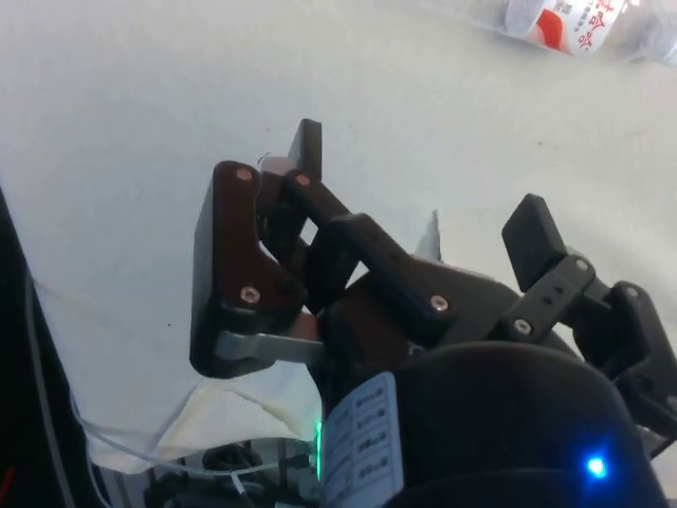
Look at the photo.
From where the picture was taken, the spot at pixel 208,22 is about 18.4in away.
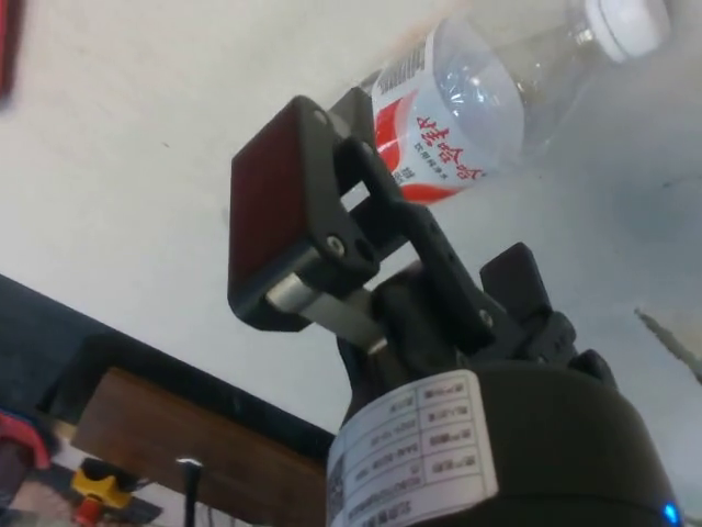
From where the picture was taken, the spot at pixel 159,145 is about 16.2in away.
